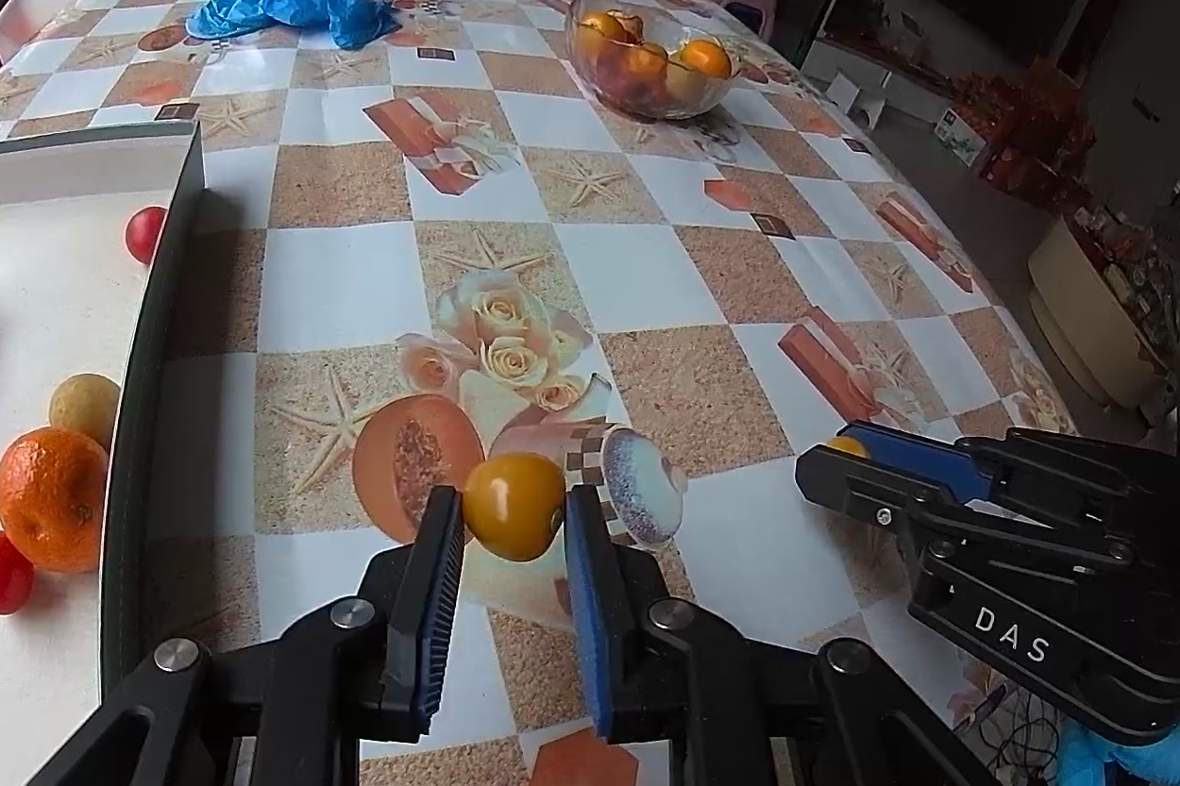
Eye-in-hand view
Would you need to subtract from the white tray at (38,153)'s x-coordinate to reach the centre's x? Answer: No
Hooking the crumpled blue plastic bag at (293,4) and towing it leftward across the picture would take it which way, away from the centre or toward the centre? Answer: Away from the centre
